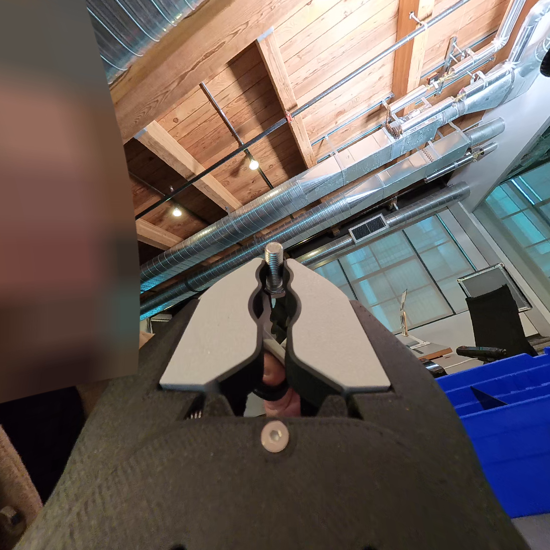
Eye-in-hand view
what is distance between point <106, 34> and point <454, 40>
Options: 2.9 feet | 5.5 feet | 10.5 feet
10.5 feet
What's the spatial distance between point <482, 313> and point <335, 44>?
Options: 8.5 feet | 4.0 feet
8.5 feet
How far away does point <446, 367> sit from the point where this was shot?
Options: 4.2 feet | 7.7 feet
4.2 feet
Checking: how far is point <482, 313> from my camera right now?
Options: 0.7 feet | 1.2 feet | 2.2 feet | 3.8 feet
3.8 feet
